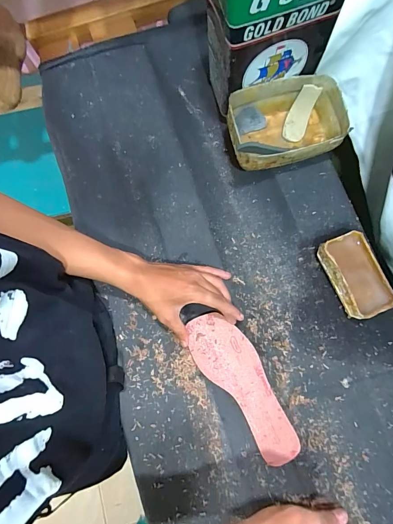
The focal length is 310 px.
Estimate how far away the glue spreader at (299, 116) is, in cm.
53.7
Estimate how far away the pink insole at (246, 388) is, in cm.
47.2
